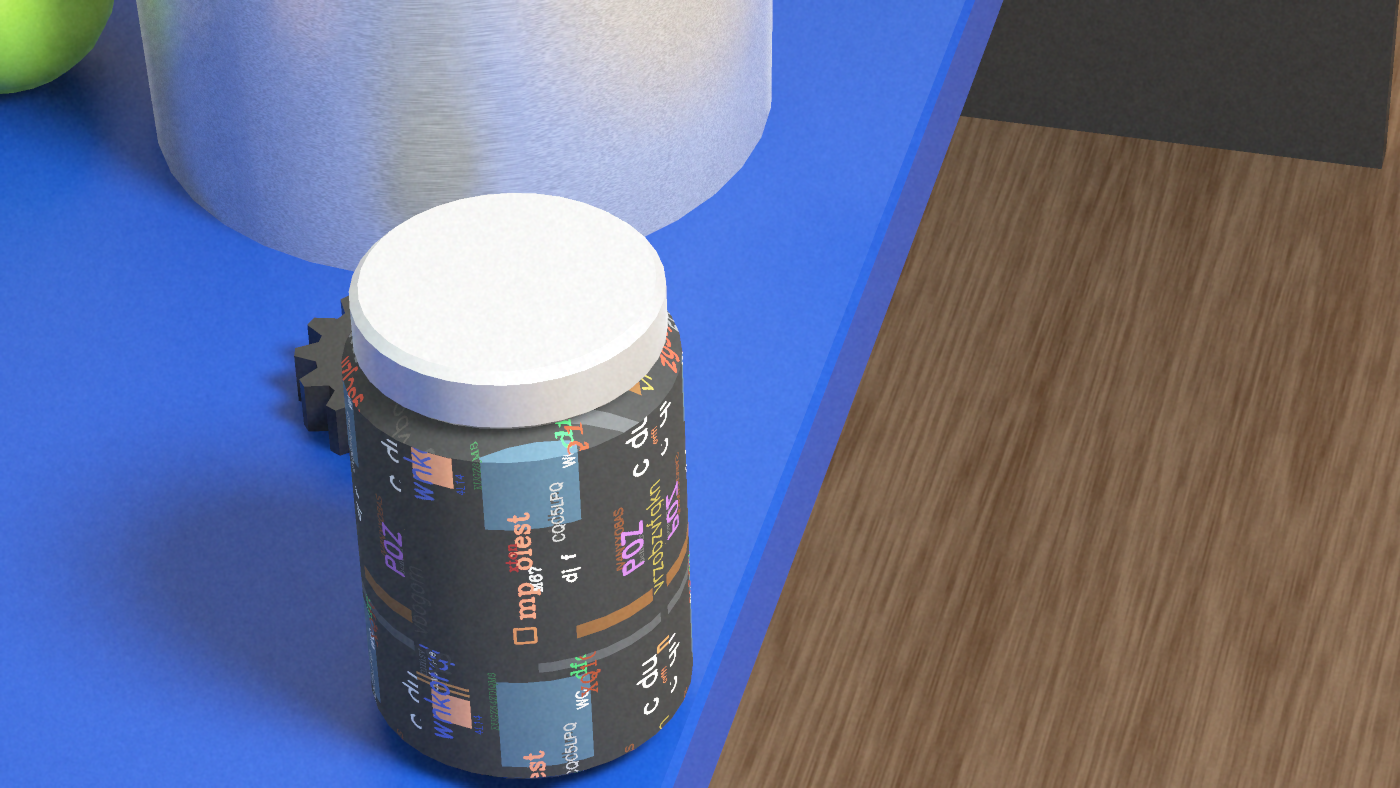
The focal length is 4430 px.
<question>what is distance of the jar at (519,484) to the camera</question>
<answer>91.5 centimetres</answer>
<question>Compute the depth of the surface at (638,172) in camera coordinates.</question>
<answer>111.8 centimetres</answer>
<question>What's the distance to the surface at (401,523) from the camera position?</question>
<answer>93.2 centimetres</answer>
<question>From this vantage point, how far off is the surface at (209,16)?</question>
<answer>109.5 centimetres</answer>
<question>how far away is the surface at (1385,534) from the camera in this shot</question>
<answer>240.5 centimetres</answer>
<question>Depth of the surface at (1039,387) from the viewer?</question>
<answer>251.4 centimetres</answer>
